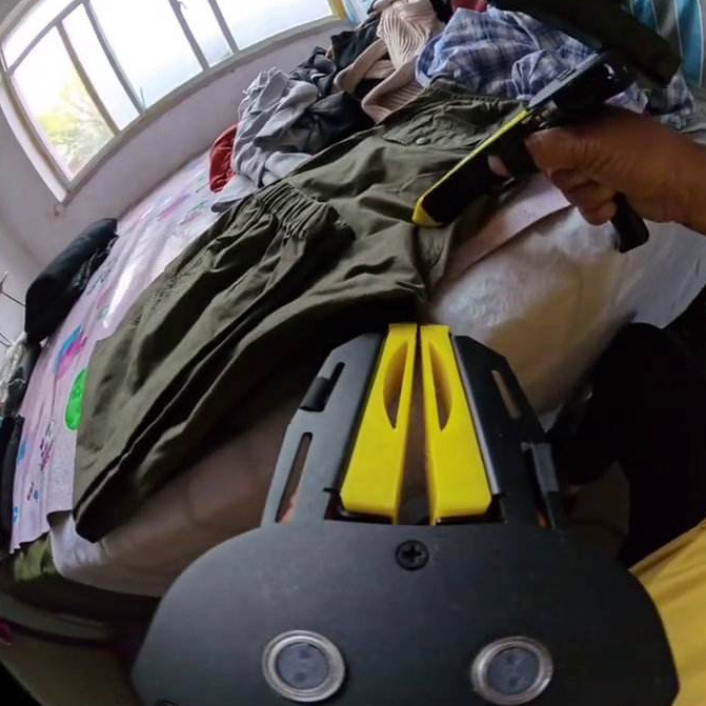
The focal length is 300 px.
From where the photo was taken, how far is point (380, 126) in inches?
15.25

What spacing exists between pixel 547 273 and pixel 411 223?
0.393 ft

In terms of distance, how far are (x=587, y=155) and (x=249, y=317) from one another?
0.240m

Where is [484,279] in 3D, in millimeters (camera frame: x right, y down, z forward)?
(93, -53, 193)

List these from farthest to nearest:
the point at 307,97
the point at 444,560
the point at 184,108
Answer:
the point at 184,108, the point at 307,97, the point at 444,560

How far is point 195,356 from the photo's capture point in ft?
0.687

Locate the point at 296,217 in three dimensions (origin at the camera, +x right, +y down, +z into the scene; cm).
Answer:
(-5.7, -12.7, 26.3)

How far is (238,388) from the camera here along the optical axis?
19.8cm

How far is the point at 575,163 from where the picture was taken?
110 millimetres

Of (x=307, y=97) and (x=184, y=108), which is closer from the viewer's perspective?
(x=307, y=97)

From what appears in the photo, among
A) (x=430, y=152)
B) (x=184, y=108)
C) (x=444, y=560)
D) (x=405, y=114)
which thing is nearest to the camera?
(x=444, y=560)

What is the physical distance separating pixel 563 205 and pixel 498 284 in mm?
114

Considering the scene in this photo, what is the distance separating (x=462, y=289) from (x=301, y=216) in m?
0.163

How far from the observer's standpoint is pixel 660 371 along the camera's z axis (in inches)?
10.37

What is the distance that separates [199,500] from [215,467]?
2.9cm

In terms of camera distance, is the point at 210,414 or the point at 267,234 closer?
the point at 210,414

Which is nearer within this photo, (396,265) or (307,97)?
(396,265)

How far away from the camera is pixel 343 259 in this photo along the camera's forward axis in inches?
9.22

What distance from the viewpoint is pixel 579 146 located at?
0.331 feet

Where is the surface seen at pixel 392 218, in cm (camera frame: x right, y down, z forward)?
(3.3, -12.1, 24.7)

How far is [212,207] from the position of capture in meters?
0.540

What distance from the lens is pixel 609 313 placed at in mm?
236

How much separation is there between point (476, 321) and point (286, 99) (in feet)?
2.309
